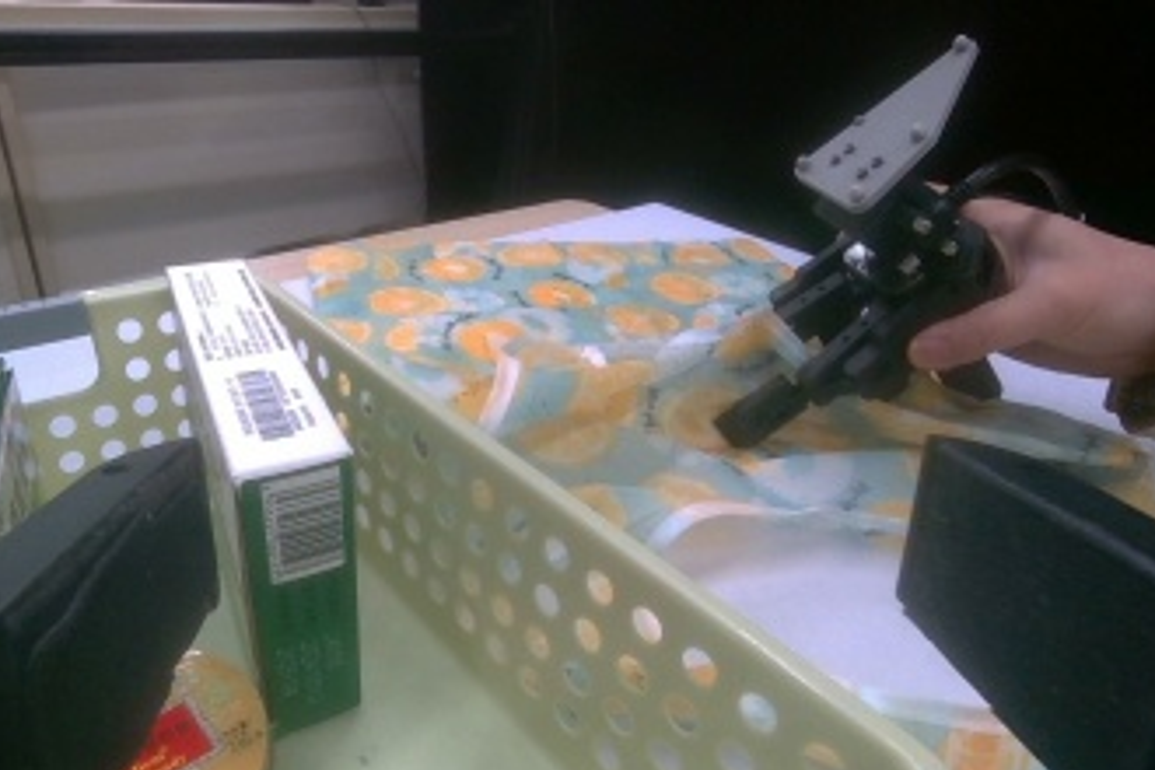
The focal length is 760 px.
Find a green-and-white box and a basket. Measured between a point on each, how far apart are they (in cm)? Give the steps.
Green-and-white box: at (278, 453), depth ≈ 17.8 cm
Basket: at (589, 708), depth ≈ 19.8 cm
Difference in the image plane ≈ 10.2 cm
Depth difference = 19.8 − 17.8 = 2.0 cm
Straight-line distance = √(difference in the image plane² + depth difference²) = √(10.2² + 2.0²) = 10.4 cm
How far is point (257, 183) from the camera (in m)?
1.644
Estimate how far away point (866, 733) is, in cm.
13.7
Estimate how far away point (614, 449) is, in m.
0.363
